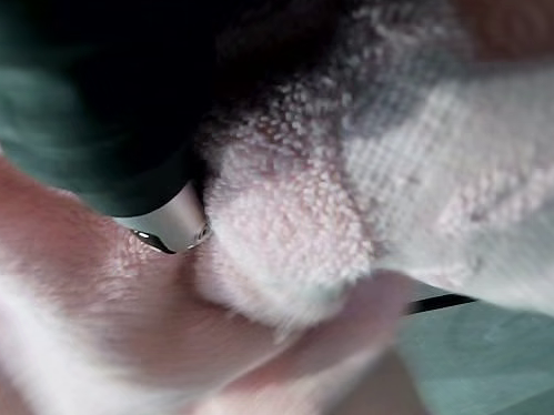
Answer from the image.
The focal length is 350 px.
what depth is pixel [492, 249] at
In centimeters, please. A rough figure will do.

9 centimeters

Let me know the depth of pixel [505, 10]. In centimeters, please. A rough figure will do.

8 centimeters

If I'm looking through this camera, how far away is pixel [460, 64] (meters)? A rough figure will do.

0.08 meters

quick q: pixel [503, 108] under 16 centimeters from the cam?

yes

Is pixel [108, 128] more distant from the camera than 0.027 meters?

yes

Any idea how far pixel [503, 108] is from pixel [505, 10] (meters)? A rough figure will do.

0.02 meters

